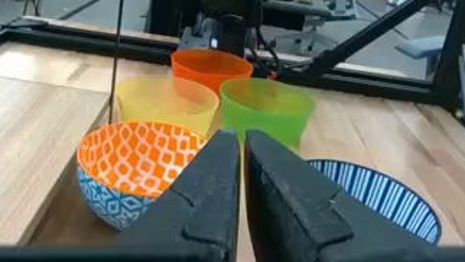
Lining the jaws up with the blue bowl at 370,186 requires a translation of 135 mm right and 175 mm down.
